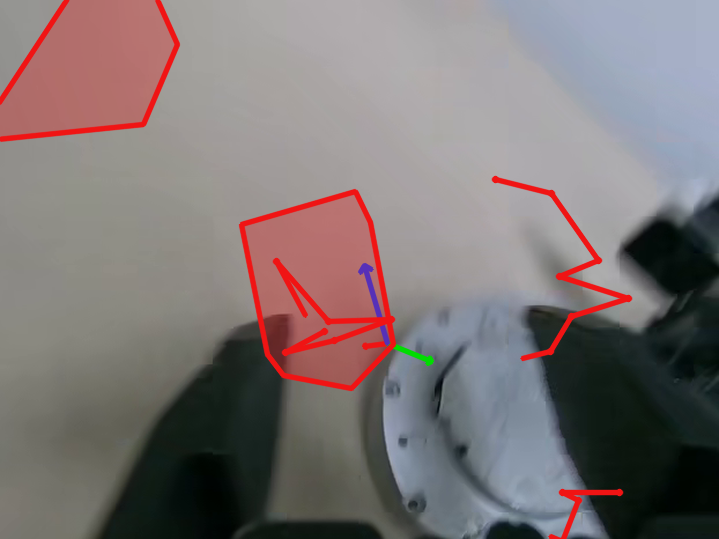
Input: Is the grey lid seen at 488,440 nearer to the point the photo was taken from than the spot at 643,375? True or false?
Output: false
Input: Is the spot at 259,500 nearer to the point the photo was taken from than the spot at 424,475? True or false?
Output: true
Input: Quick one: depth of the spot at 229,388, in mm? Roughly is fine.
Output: 71
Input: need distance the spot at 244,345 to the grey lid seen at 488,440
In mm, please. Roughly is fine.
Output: 103
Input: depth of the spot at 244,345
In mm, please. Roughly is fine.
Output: 82
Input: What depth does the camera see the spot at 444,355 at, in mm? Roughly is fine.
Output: 165
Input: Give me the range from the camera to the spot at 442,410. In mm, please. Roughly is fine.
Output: 155
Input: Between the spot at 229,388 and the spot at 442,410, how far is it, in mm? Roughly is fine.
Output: 101
